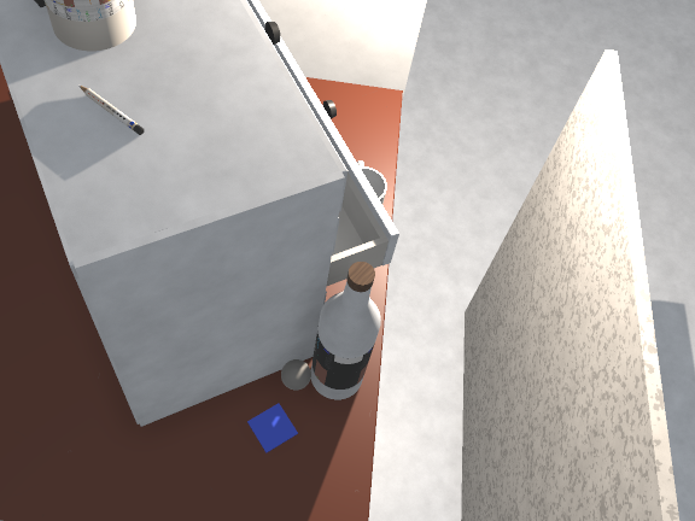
- How far are the ball at (x=296, y=374) and the tile at (x=272, y=427) from each other?
[a] 11.4cm
[b] 8.0cm
- b
- Which object has the greater depth, the tile at (x=272, y=427) or the spot at (x=555, y=208)?
[a] the spot at (x=555, y=208)
[b] the tile at (x=272, y=427)
- a
- how far the spot at (x=269, y=432) from the pen at (x=112, y=110)
[a] 26.2cm
[b] 50.6cm
- b
- i need the depth for the ball at (x=296, y=374)
[a] 352.9cm
[b] 55.9cm
[c] 191.0cm
[d] 103.4cm
- d
- depth of the bottle at (x=346, y=335)
[a] 89.6cm
[b] 59.0cm
[c] 38.9cm
- a
- Camera-to-pen at (x=112, y=110) range?
[a] 72.3cm
[b] 39.7cm
- a
